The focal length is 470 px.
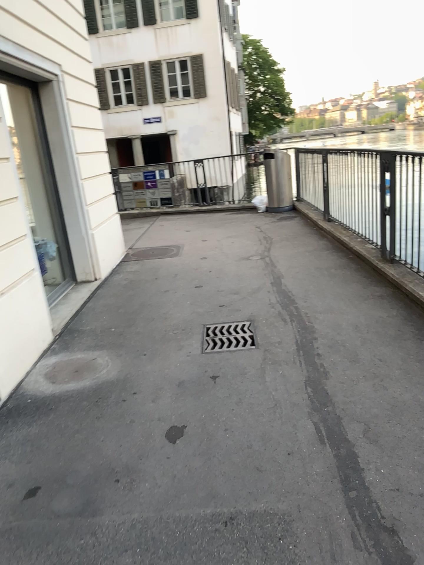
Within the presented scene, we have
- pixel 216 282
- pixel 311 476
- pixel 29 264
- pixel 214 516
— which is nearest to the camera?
pixel 214 516

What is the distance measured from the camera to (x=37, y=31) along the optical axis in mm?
4281

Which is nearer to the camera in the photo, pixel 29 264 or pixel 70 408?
pixel 70 408

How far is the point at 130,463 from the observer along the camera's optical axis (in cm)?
216

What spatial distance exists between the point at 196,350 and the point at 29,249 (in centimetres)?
143

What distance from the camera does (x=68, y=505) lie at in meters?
1.94

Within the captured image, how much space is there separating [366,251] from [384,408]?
2.89 metres

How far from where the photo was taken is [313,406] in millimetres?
2461

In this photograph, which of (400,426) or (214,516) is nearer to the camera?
(214,516)

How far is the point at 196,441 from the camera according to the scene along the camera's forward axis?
2.27m

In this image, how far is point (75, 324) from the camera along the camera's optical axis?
399 cm

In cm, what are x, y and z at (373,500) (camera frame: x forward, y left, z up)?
(178, -61, -83)

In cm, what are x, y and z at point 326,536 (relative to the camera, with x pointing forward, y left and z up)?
(165, -40, -90)

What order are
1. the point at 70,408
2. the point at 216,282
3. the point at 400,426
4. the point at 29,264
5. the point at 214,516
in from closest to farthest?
the point at 214,516, the point at 400,426, the point at 70,408, the point at 29,264, the point at 216,282

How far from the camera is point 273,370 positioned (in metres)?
2.90

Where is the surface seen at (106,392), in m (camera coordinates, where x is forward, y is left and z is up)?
(2.82, 0.64, -0.67)

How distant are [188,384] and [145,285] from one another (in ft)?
7.50

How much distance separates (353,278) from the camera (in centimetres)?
447

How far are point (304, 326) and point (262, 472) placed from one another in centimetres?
164

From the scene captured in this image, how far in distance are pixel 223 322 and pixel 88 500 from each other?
2016 millimetres

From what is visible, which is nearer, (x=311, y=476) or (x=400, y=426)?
(x=311, y=476)

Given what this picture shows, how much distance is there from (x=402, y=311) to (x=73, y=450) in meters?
2.51

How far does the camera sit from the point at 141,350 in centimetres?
339
